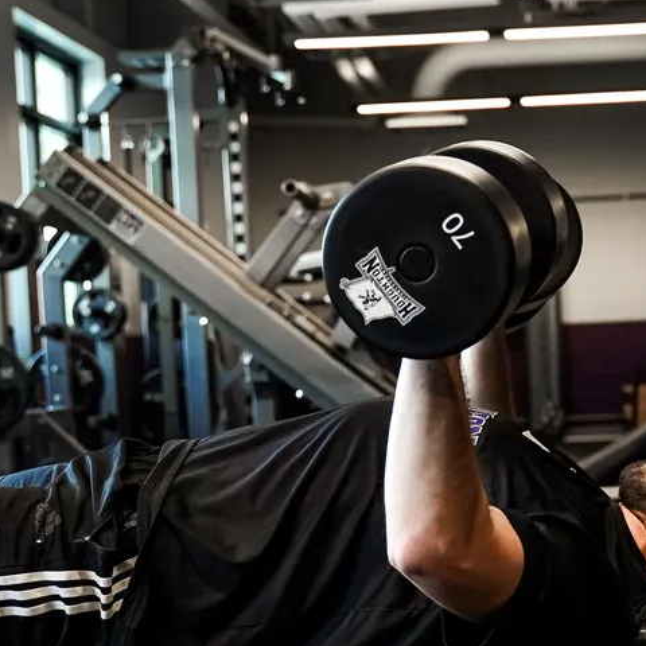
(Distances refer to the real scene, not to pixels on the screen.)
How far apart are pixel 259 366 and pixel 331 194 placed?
0.82 metres

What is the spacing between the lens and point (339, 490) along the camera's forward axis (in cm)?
183

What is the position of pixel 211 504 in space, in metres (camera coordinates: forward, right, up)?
(1.86, -0.12, -0.20)

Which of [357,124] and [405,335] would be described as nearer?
[405,335]

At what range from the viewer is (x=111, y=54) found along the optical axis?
10.2 m

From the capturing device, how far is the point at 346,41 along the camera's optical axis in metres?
8.19

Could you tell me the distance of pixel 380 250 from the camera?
4.97 feet

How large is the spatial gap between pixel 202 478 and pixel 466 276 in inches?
21.1

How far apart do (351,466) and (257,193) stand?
35.2 feet

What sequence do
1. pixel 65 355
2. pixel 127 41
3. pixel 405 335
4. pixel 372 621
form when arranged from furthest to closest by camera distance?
1. pixel 127 41
2. pixel 65 355
3. pixel 372 621
4. pixel 405 335

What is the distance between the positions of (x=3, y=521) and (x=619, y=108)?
10665 mm

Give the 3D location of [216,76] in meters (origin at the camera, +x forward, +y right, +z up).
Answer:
(7.01, -0.44, 1.00)

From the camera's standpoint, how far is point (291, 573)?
1.81m

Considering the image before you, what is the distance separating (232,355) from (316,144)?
389cm

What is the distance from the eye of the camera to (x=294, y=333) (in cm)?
578

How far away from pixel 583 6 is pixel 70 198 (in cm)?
609

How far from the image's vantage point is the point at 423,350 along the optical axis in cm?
149

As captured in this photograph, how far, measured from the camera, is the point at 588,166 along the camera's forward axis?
12.0 m

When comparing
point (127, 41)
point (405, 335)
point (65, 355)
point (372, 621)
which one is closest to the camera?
point (405, 335)

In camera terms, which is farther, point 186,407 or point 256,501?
point 186,407

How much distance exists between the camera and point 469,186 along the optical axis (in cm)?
149

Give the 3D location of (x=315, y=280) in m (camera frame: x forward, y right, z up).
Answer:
(7.43, -0.03, 0.18)

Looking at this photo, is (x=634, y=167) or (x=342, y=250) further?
(x=634, y=167)
